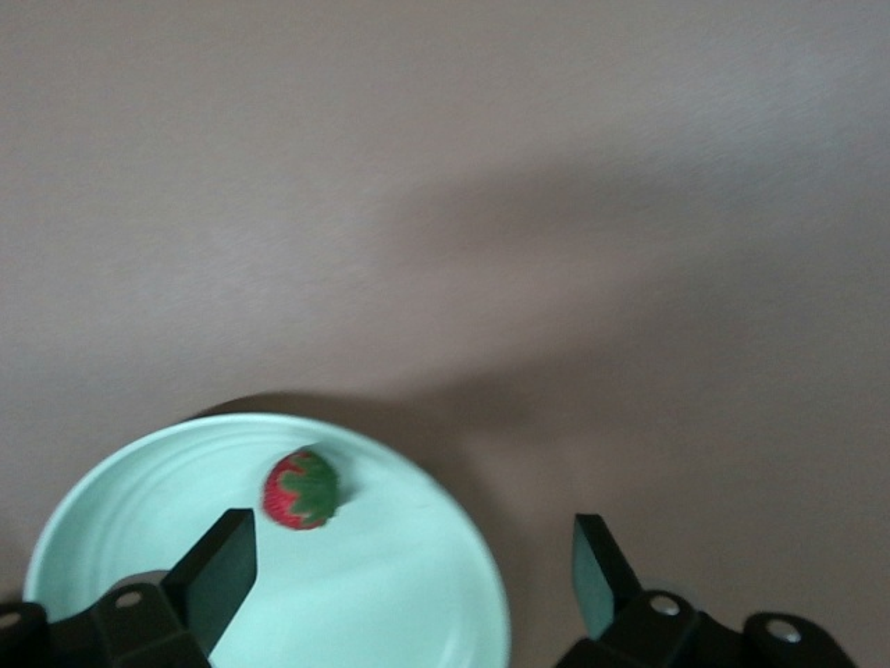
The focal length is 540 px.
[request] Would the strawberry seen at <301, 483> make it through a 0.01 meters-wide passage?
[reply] Nope.
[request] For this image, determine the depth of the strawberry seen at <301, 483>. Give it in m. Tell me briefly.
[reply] The strawberry seen at <301, 483> sits 0.207 meters from the camera.
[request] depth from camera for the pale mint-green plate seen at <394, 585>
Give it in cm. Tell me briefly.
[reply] The pale mint-green plate seen at <394, 585> appears at a camera distance of 24.1 centimeters.
